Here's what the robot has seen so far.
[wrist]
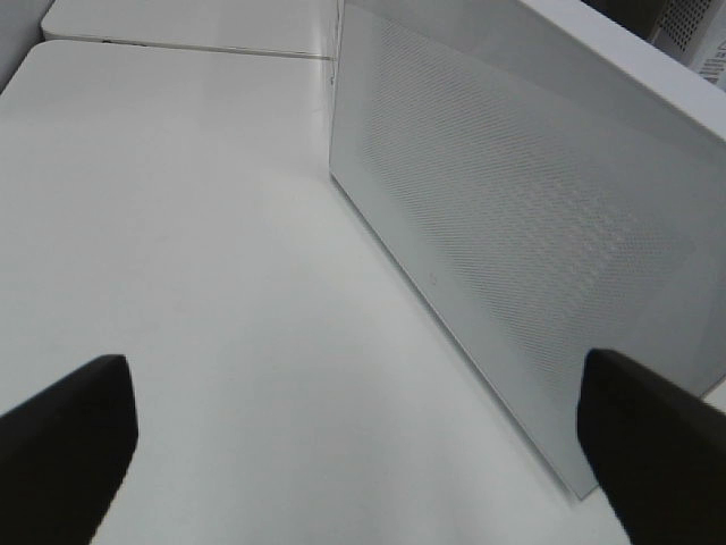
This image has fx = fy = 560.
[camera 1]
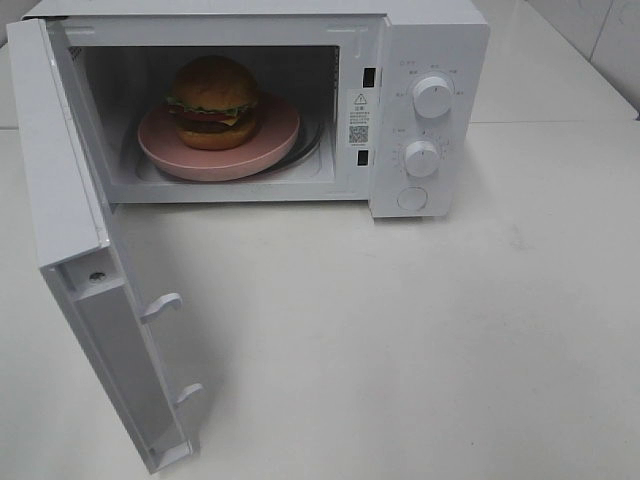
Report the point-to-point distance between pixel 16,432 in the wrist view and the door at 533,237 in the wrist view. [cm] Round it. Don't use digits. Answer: Twenty-seven centimetres
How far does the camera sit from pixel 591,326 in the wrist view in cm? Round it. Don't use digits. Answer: Twenty-nine centimetres
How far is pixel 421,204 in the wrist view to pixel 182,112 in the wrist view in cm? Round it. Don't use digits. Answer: Thirty-one centimetres
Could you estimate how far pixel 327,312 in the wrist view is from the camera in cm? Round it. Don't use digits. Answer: Forty-four centimetres
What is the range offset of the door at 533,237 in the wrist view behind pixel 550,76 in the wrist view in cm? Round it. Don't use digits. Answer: Four centimetres
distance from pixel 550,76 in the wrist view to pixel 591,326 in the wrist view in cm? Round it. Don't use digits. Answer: Thirteen centimetres
